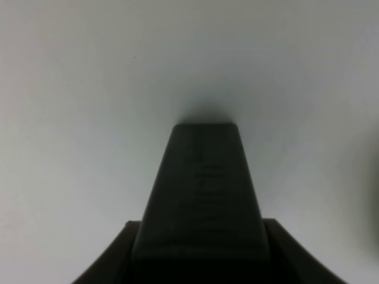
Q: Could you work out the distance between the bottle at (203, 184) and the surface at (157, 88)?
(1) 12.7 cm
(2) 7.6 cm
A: (2)
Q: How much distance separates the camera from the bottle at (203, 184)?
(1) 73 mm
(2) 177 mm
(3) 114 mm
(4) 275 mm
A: (3)
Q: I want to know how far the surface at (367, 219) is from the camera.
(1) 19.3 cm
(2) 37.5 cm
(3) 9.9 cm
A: (1)
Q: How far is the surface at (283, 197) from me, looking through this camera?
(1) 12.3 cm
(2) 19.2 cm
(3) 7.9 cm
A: (2)
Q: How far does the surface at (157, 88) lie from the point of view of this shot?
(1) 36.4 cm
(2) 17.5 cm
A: (2)
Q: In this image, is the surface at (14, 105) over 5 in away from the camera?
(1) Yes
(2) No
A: (1)
